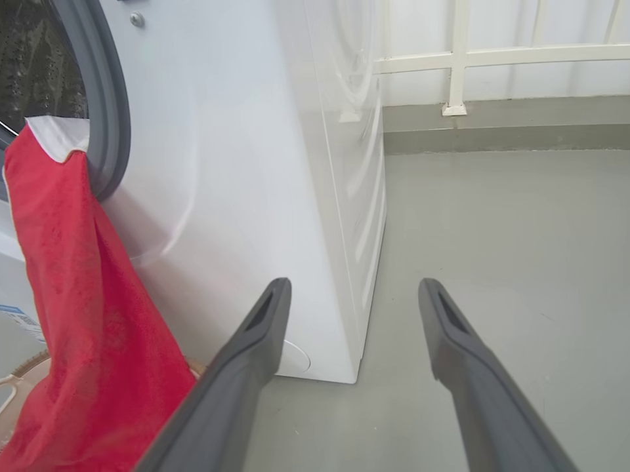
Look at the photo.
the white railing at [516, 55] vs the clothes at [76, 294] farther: the white railing
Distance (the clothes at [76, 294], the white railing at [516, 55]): 1.124 m
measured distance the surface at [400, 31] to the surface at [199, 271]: 0.987 m
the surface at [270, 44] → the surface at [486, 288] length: 0.510 m
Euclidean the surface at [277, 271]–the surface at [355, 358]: 0.180 m
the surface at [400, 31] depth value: 0.985 m
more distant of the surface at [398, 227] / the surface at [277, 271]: the surface at [398, 227]
